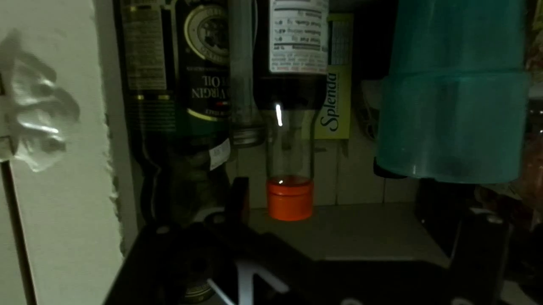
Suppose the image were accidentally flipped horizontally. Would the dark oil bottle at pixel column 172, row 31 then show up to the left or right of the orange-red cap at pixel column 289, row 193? Right.
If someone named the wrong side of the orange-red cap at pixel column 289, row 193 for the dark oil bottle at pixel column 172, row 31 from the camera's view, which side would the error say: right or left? Right.
